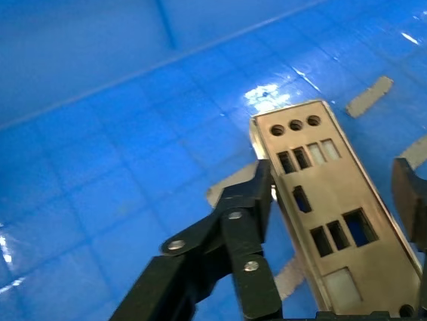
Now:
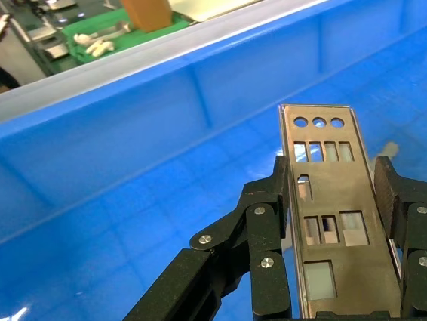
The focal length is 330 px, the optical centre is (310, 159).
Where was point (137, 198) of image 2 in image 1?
[81, 125]
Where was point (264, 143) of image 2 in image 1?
[238, 71]
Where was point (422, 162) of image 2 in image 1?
[418, 100]
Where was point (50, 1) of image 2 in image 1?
out of view
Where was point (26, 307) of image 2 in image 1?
out of view
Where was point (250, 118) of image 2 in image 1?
[222, 43]
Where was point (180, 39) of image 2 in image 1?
out of view
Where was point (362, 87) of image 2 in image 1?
[355, 17]
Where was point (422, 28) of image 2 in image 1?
out of view
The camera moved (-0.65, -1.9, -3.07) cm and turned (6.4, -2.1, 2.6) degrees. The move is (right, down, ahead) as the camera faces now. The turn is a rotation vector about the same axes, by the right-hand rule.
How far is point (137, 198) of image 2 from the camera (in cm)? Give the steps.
Match in image 1: (81, 125)
Lens distortion: small
With the camera's turn undone = (81, 125) rotated by (-6.4, 2.1, -2.6) degrees = (99, 172)
Disparity in x = 99 - 137 = -38 px
Pixels from centre = 99 - 310 = -211 px
Depth = (focal length × move right - pixels from centre × move ahead) / disparity = (330 × (-0.65) - (-211) × (-3.07)) / (-38) = (-214.5 - 647.77) / (-38) = -862.27 / (-38) = 22.7 cm
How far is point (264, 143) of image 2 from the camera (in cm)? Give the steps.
Match in image 1: (238, 71)
Lens distortion: small
With the camera's turn undone = (238, 71) rotated by (-6.4, 2.1, -2.6) degrees = (249, 113)
Disparity in y = 113 - 143 = -30 px
Pixels from centre = 113 - 159 = -46 px
Depth = (focal length × move down - pixels from centre × move ahead) / disparity = (330 × (-1.9) - (-46) × (-3.07)) / (-30) = (-627 - 141.22) / (-30) = -768.22 / (-30) = 25.6 cm
